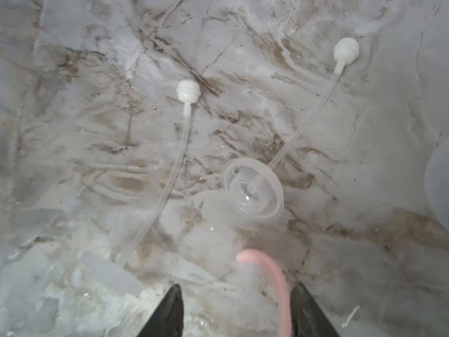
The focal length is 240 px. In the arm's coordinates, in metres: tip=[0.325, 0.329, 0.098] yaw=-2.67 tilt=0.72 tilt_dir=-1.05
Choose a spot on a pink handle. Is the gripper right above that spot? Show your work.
Pink handle: pixel (274, 270)
Where the gripper would land: (244, 266)
Gap right in the image ~ 0.022 m
Gap up in the image ~ -0.001 m
Image right, in the arm's axes = (cos(yaw), sin(yaw)) = (cos(-2.67), sin(-2.67)) = (-0.891, -0.454)
Image up, in the arm's axes = (-sin(yaw), cos(yaw)) = (0.454, -0.891)
Move = gap right * image right + gap up * image up = 0.022 * (-0.891, -0.454) + (-0.001) * (0.454, -0.891) = (-0.020, -0.009) m
Target = tip + move = (0.325, 0.329) + (-0.020, -0.009) = (0.305, 0.320) m
Length of the move = sqrt((-0.020)**2 + (-0.009)**2) = 0.022 m
Lined up (within 0.02 m)? 0.022 >= 0.02, so no
